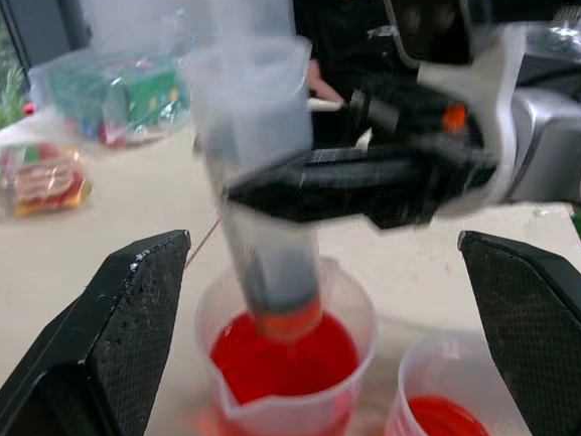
Input: The spot at (453, 409) — depth?
A) 24 cm B) 12 cm
Output: A
Input: In terms of depth, which comes first from the camera: the spot at (88, 178) or the spot at (486, 101)?
A) the spot at (88, 178) B) the spot at (486, 101)
Output: B
Input: Could you check if the spot at (119, 102) is closer to the camera than 100 cm?
A) Yes B) No
Output: A
Input: How much distance lies between the spot at (110, 298) and the spot at (88, 178), point to point?
A) 20 cm B) 42 cm
Output: B
Input: Calculate the distance from the spot at (486, 101) to the spot at (119, 102).
A) 182 cm B) 47 cm C) 92 cm D) 360 cm
Output: B
Input: If you measured straight from the spot at (52, 140) to the spot at (453, 409) with a ruler, what would you get?
A) 55 cm B) 29 cm
Output: A
Input: Please tell me the depth of the spot at (52, 140) as seen from the camera.
A) 52 cm B) 106 cm C) 13 cm D) 26 cm
Output: A
Input: At what distance from the camera does the spot at (416, 187) appear?
A) 20 cm B) 14 cm
Output: B
